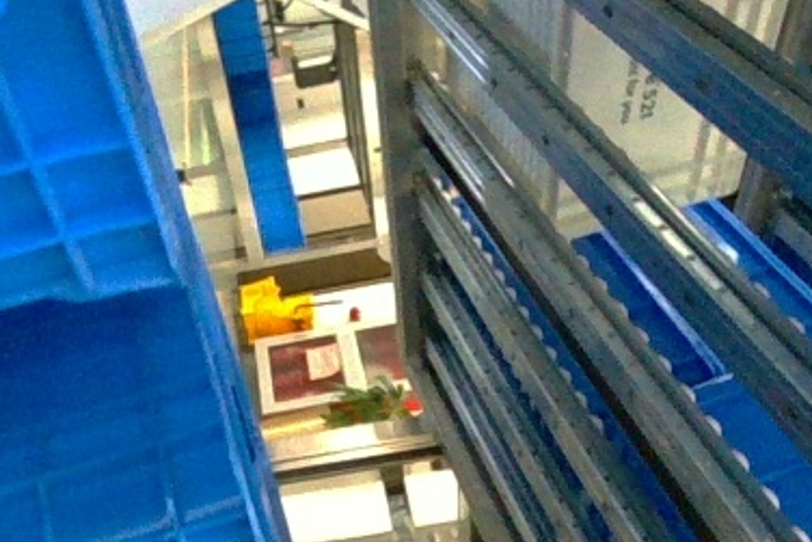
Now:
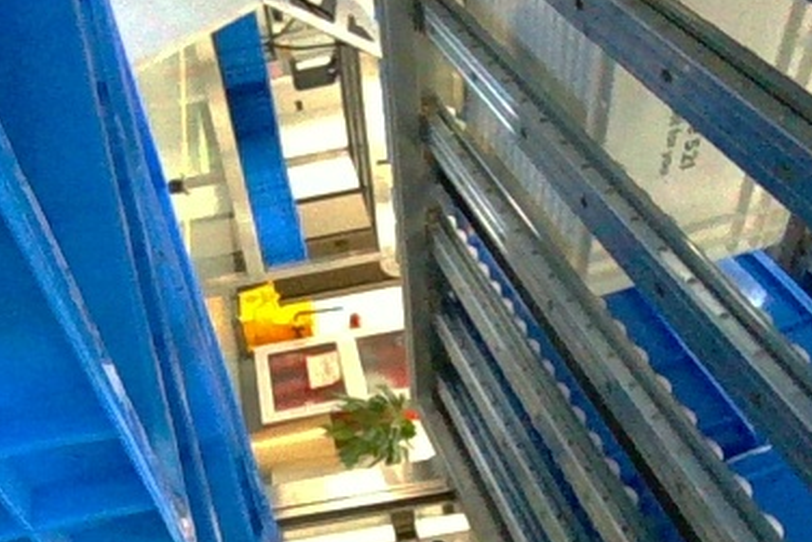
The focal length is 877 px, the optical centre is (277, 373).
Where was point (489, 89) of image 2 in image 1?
[464, 46]
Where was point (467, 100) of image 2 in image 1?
[449, 65]
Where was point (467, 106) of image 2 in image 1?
[449, 71]
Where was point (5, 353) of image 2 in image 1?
[53, 78]
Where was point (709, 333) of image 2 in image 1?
[650, 245]
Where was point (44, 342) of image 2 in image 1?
[79, 70]
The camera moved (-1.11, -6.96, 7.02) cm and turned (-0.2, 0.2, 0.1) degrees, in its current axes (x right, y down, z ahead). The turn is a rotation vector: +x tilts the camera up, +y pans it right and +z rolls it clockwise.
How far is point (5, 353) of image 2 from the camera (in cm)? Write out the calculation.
In image 1: (53, 78)
Lens distortion: small
With the camera's turn undone = (53, 78) rotated by (0.2, -0.2, -0.1) degrees = (49, 75)
Disparity in y = 75 − 353 = -278 px
Pixels from centre = 75 − 373 = -298 px
Depth = (focal length × move down − pixels from centre × move ahead) ÷ disparity = (877 × (-6.96) − (-298) × 7.02) ÷ (-278) = (-6103.92 − (-2091.96)) ÷ (-278) = -4011.96 ÷ (-278) = 14.4 cm
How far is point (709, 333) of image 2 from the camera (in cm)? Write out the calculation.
In image 1: (650, 245)
Lens distortion: small
With the camera's turn undone = (650, 245) rotated by (0.2, -0.2, -0.1) degrees = (646, 241)
Disparity in y = 241 − 333 = -92 px
Pixels from centre = 241 − 373 = -132 px
Depth = (focal length × move down − pixels from centre × move ahead) ÷ disparity = (877 × (-6.96) − (-132) × 7.02) ÷ (-92) = (-6103.92 − (-926.64)) ÷ (-92) = -5177.28 ÷ (-92) = 56.3 cm
